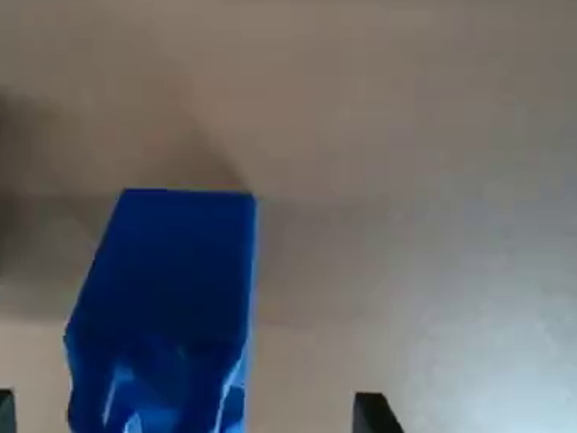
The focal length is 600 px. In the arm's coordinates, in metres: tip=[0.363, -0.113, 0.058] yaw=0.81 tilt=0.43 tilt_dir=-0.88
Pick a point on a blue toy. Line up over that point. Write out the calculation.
Blue toy: pixel (160, 327)
Spot straight below the gripper: (187, 402)
Gap right in the image ≈ -0.006 m
Gap up in the image ≈ 0.023 m
Image right, in the arm's axes = (cos(yaw), sin(yaw)) = (cos(0.81), sin(0.81)) = (0.689, 0.724)
Image up, in the arm's axes = (-sin(yaw), cos(yaw)) = (-0.724, 0.689)
Move = gap right * image right + gap up * image up = -0.006 * (0.689, 0.724) + 0.023 * (-0.724, 0.689) = (-0.021, 0.012) m
Target = tip + move = (0.363, -0.113) + (-0.021, 0.012) = (0.342, -0.101) m
Length of the move = sqrt((-0.021)^2 + 0.012^2) = 0.024 m
Lined up before moving (within 0.02 m)? 0.024 >= 0.02, so no
